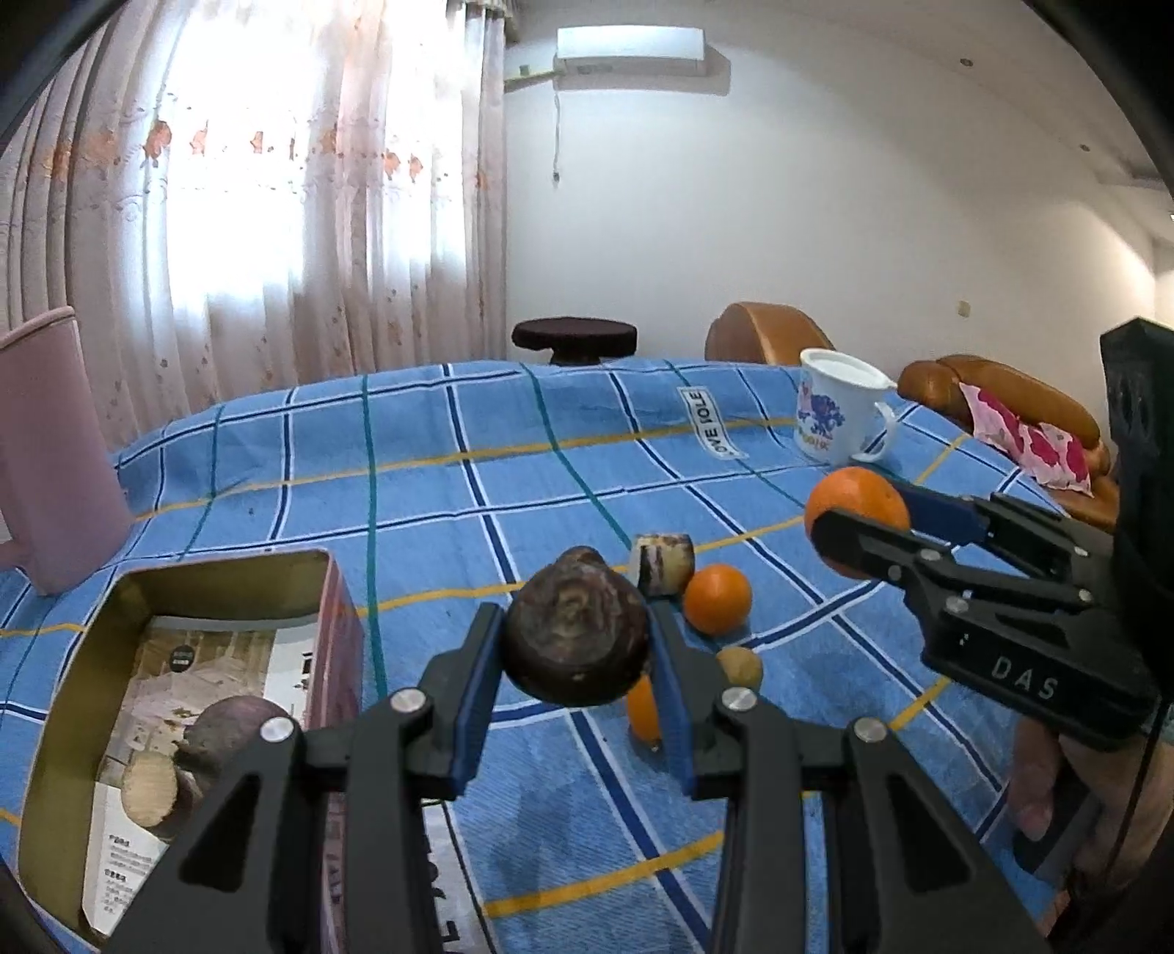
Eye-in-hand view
the dark brown round fruit near (577,637) breadth: 4 cm
greater camera distance (the dark stool, the small yellowish fruit near (739,666)): The dark stool
the dark brown round fruit near (577,637) observed depth: 10 cm
Euclidean the open tin box near (221,580)–the small yellowish fruit near (739,666): 26 cm
